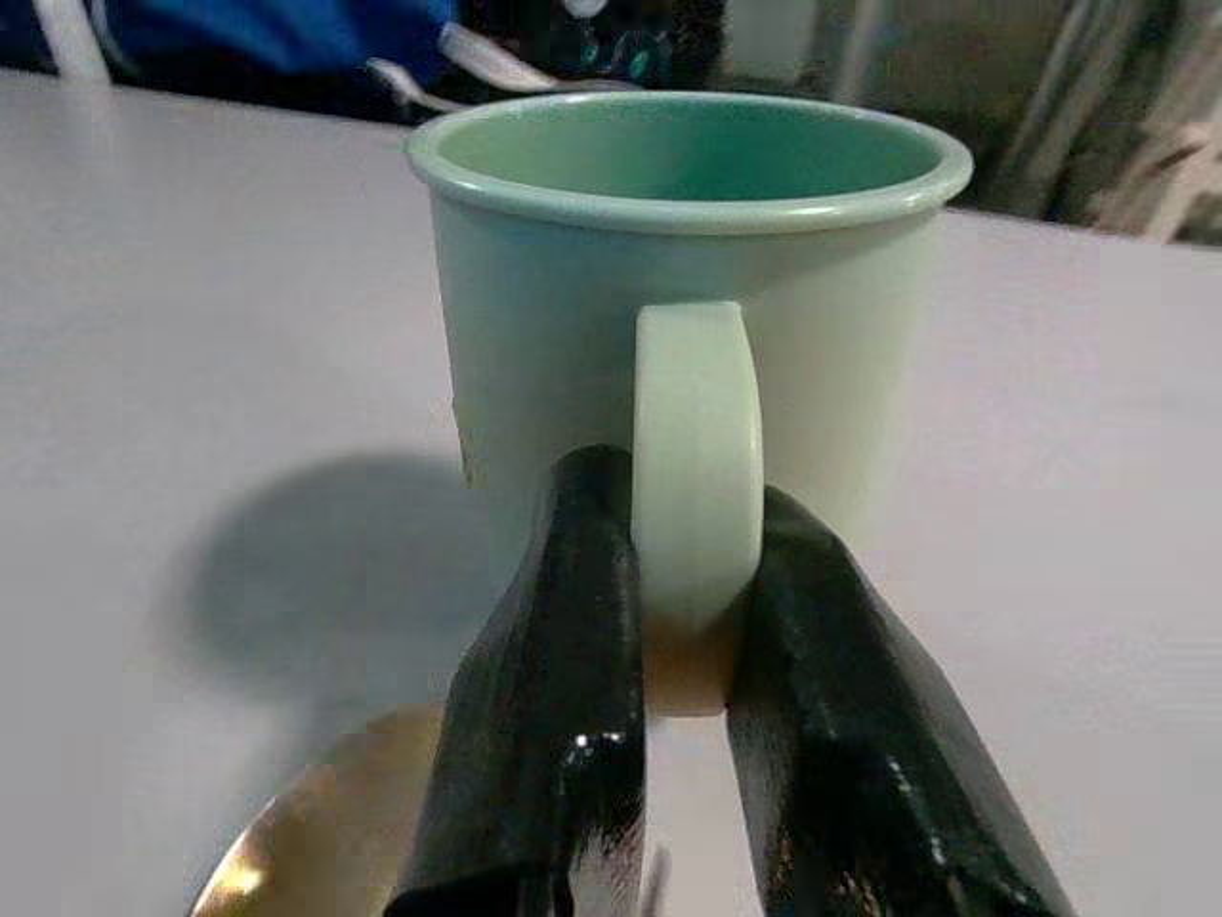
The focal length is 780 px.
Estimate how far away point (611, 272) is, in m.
0.100
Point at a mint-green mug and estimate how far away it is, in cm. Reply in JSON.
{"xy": [680, 272], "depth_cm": 9.7}
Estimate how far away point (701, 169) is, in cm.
17.9
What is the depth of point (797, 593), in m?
0.067
